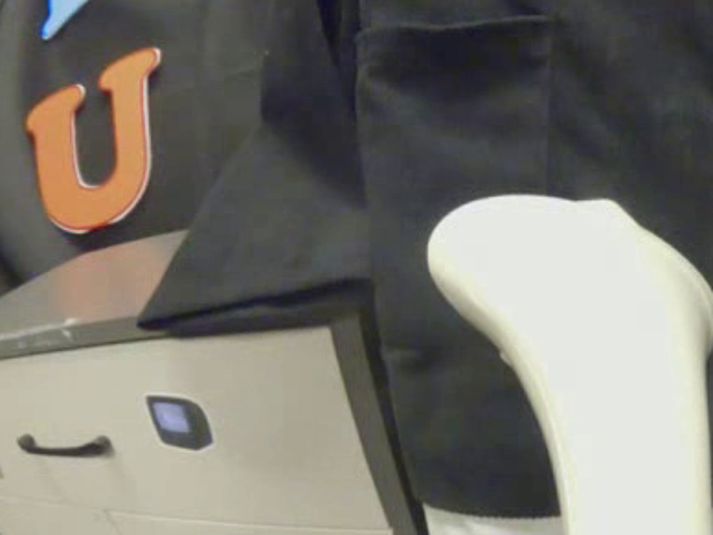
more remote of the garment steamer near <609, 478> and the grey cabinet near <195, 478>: The grey cabinet
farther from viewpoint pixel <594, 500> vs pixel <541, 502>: Pixel <541, 502>
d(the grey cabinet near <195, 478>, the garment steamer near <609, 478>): 0.31 metres
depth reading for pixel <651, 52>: 0.20 metres
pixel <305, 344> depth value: 0.29 metres
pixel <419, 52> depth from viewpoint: 0.22 metres
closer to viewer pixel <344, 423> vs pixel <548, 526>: Pixel <548, 526>
